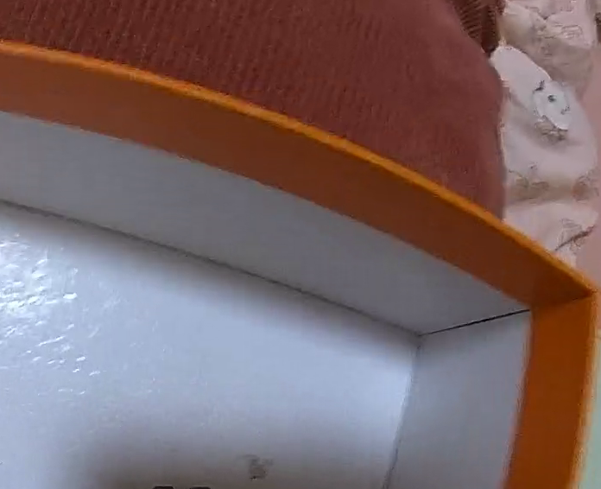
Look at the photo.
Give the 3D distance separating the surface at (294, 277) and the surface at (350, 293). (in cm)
1.5
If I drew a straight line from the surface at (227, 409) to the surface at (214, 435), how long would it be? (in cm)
0.7
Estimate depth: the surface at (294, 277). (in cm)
13.4
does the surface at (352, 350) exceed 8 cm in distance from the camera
yes
